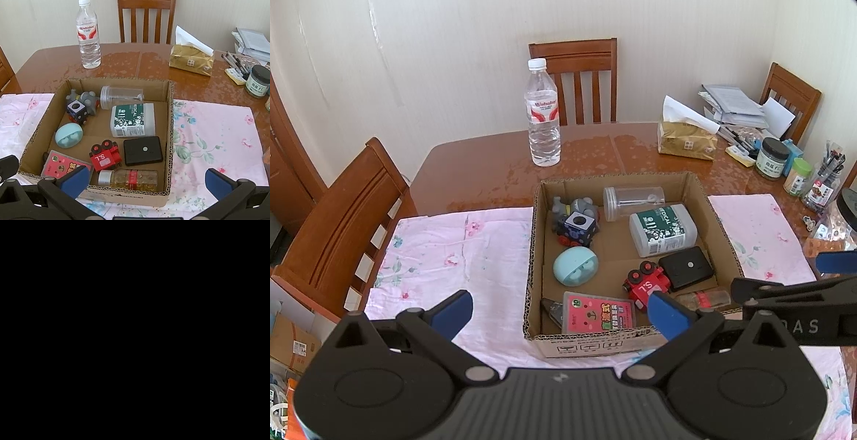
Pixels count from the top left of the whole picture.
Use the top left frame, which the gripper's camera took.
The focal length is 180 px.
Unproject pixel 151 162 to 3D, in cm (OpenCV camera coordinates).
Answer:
(2.7, 9.1, 30.8)

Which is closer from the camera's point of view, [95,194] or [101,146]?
[95,194]

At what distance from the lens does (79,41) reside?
488mm

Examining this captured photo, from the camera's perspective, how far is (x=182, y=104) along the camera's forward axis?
0.430 meters

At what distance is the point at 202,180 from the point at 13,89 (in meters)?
0.623

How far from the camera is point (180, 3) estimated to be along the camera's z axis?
105.2 cm

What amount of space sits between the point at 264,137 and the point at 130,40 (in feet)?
3.683

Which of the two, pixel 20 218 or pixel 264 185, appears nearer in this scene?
pixel 20 218

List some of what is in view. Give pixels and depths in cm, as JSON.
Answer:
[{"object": "red toy train", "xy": [105, 158], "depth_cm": 29.4}, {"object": "tissue pack", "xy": [191, 61], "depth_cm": 49.6}, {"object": "amber bottle", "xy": [129, 179], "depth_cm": 25.1}, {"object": "black box", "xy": [143, 151], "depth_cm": 31.7}, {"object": "light blue case", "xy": [68, 138], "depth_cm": 33.2}, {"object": "table", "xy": [129, 62], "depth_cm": 56.7}]

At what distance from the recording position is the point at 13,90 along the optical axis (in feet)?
1.700

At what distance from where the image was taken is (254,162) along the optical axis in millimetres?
312

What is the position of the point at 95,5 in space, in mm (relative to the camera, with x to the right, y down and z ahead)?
(-292, -755, 1125)

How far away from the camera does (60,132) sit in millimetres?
338

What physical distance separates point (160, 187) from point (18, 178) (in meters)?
0.293

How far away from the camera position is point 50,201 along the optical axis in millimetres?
68

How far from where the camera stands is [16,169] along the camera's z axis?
0.132 meters

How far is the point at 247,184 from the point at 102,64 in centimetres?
54.9

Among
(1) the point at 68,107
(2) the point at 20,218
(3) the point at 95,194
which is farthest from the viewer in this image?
(1) the point at 68,107
